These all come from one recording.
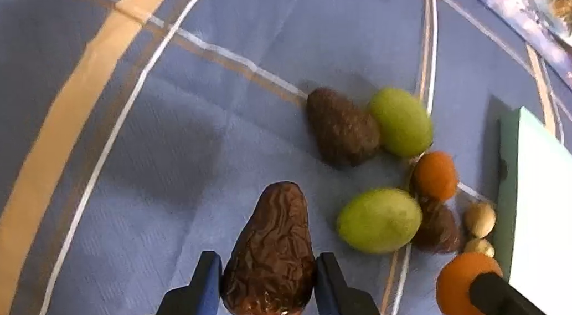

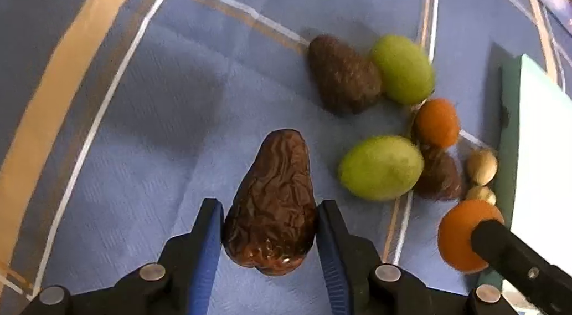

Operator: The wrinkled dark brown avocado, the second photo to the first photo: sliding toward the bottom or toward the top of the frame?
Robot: toward the bottom
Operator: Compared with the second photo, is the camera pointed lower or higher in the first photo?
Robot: higher
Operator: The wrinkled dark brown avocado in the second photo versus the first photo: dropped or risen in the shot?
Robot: risen
